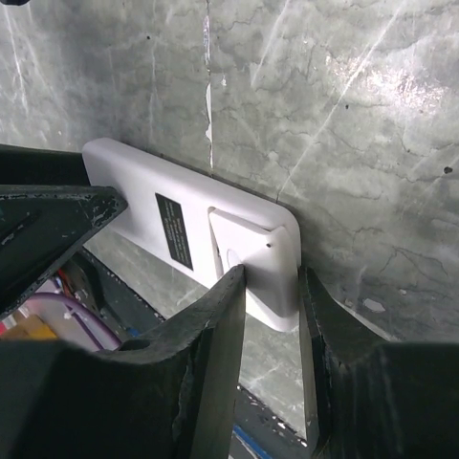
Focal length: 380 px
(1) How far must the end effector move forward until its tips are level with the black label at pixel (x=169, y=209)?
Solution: 0.029m from the fingertips.
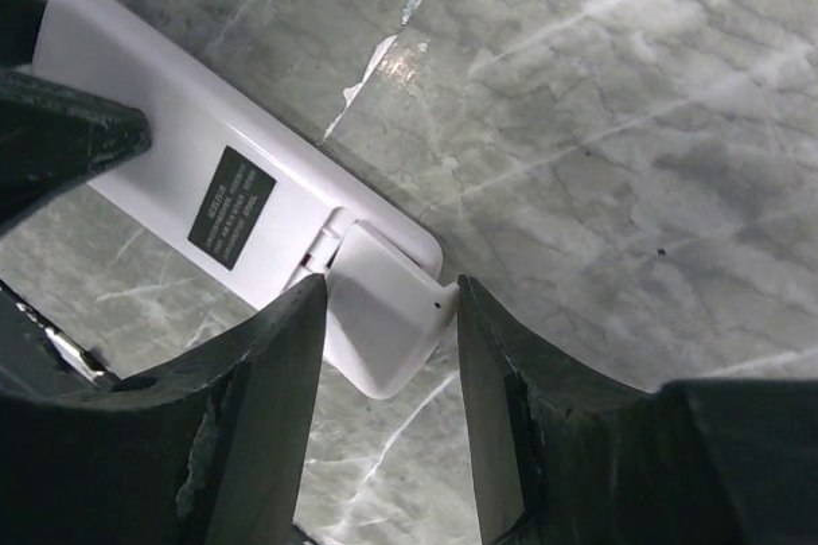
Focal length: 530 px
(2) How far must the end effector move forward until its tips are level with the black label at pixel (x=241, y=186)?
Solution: 0.021m from the fingertips.
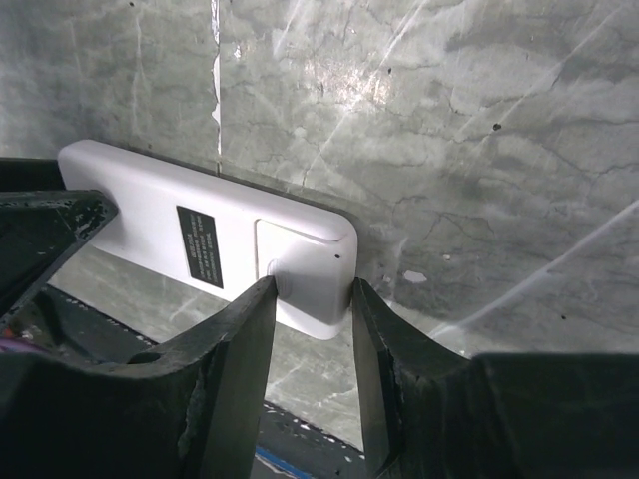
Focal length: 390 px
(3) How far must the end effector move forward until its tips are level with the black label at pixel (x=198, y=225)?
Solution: 0.017m from the fingertips.
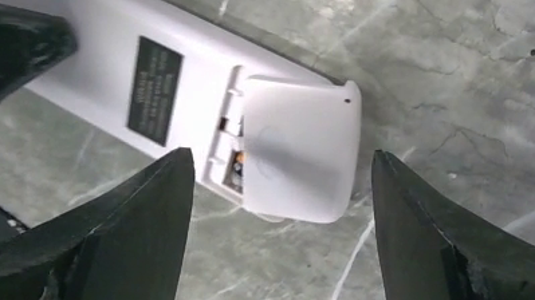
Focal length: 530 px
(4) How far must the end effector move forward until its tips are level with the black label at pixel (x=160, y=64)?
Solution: 0.036m from the fingertips.
